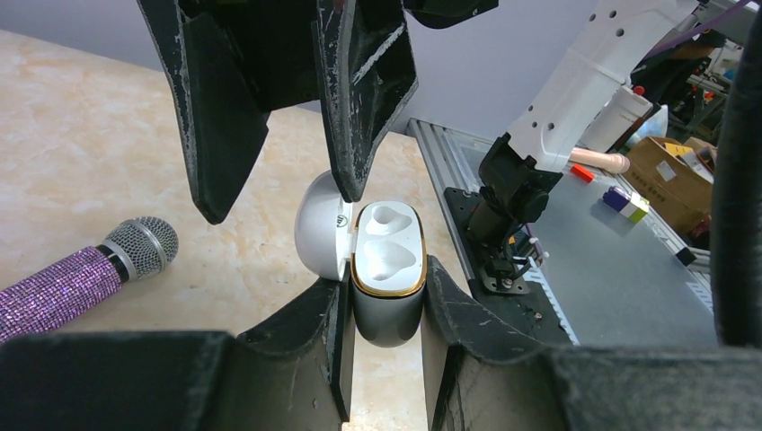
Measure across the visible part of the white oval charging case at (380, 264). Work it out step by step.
True size: about 5.0 cm
Endpoints: (314, 181), (421, 314)
Size in the image = sqrt((421 - 314)^2 + (314 - 181)^2) = 171 px
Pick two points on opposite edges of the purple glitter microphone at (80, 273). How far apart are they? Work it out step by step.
True size: about 4.0 cm
Endpoints: (70, 255), (96, 303)
Size in the image = sqrt((96 - 70)^2 + (303 - 255)^2) = 55 px
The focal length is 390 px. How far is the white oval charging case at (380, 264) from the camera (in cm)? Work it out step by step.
Depth = focal length * true size / size in the image = 390 * 5.0 / 171 = 11.4 cm
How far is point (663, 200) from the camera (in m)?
2.74
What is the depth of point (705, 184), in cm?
255.2
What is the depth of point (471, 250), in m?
0.52
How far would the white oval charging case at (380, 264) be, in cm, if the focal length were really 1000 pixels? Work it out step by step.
Depth = focal length * true size / size in the image = 1000 * 5.0 / 171 = 29.2 cm
